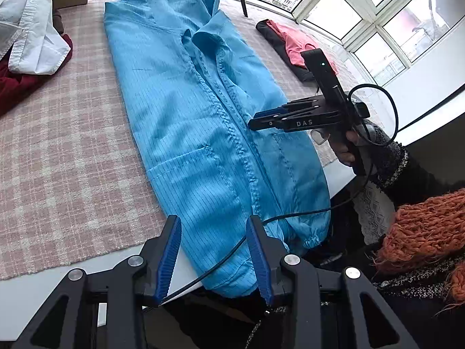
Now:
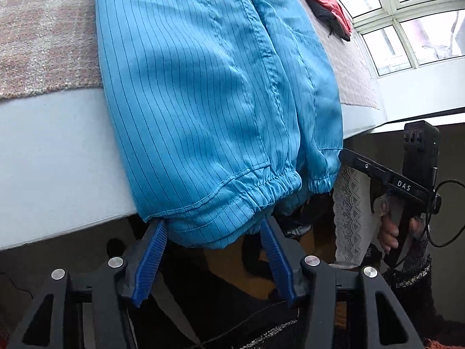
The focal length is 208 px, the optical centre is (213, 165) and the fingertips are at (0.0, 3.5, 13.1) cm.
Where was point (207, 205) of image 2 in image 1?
[234, 277]
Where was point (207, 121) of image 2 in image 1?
[227, 236]
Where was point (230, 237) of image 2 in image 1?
[252, 288]
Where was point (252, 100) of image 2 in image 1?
[249, 214]
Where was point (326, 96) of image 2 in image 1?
[308, 181]
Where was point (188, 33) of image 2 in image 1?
[206, 189]
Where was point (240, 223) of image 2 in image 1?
[252, 281]
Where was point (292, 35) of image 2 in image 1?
[276, 146]
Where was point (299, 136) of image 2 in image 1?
[282, 224]
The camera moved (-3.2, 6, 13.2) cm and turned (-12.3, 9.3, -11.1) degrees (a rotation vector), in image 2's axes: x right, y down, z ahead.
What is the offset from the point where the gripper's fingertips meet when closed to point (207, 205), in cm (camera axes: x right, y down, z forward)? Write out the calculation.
Match in image 1: (234, 277)
Lens distortion: large, but it mostly cancels out here
With the camera's turn undone = (234, 277) rotated by (12.3, -9.3, 11.1) degrees = (184, 224)
Shift in x = 184 - 207 = -23 px
Pixels from centre = 184 - 213 = -29 px
Depth = (focal length * move right - pixels from centre * move ahead) / shift = (208 * (-3.2) - (-29) * 13.2) / (-23) = (-665.6 - (-382.8)) / (-23) = -282.8 / (-23) = 12.3 cm
Right of the camera = (x - centre x) * depth / focal length = (207 - 213) * 12.3 / 208 = -0.4 cm
Down from the camera = (y - centre y) * depth / focal length = (205 - 165) * 12.3 / 208 = 2.4 cm
Offset = (right, down, depth) - fingertips = (-0.4, 2.4, 12.3) - (0.0, 3.5, 13.1) = (-0.4, -1.1, -0.8) cm
Would closing now pinch that exact spot? maybe
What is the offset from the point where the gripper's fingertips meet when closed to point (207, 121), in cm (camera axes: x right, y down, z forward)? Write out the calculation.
Match in image 1: (227, 236)
Lens distortion: too large to triangulate
Depth: about 12.6 cm
Right of the camera = (x - centre x) * depth / focal length = (207 - 213) * 12.6 / 208 = -0.4 cm
Down from the camera = (y - centre y) * depth / focal length = (121 - 165) * 12.6 / 208 = -2.7 cm
Offset = (right, down, depth) - fingertips = (-0.4, -2.7, 12.6) - (0.0, 3.5, 13.1) = (-0.4, -6.2, -0.5) cm
Would closing now pinch that exact spot? no
